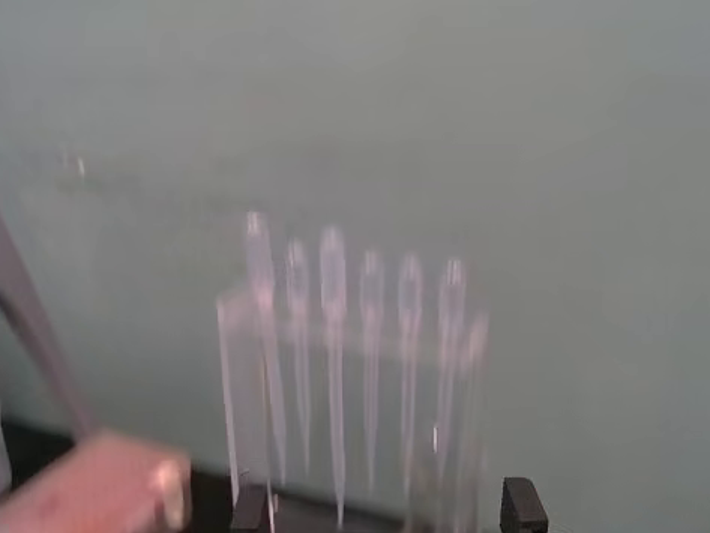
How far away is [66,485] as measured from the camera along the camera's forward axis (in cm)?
39.9

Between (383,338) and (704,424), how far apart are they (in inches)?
17.65

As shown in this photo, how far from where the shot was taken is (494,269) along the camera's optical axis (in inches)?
24.90

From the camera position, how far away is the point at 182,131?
712 mm

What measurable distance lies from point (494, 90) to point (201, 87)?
33.1cm

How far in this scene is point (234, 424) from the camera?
382 millimetres

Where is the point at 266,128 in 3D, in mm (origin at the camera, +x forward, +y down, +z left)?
(674, -155, 100)

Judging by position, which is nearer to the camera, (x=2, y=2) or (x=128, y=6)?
(x=128, y=6)

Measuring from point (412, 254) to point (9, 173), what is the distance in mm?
584

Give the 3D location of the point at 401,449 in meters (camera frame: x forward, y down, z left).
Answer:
(0.713, 0.224, -0.057)

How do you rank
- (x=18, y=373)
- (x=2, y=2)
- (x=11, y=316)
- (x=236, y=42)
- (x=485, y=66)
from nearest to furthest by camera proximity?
1. (x=11, y=316)
2. (x=485, y=66)
3. (x=236, y=42)
4. (x=2, y=2)
5. (x=18, y=373)

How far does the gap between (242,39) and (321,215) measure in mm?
209

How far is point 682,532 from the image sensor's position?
2.113 feet

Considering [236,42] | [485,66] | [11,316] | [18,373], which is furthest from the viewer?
[18,373]

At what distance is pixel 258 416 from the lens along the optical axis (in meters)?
0.415

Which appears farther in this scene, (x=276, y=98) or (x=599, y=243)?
(x=276, y=98)

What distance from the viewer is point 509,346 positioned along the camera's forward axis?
2.138 feet

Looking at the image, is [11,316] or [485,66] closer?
[11,316]

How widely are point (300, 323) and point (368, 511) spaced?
178 mm

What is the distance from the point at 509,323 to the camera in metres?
0.644

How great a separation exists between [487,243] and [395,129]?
15.3 cm

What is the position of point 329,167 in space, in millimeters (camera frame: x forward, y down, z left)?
(663, -109, 28)

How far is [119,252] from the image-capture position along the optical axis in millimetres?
804
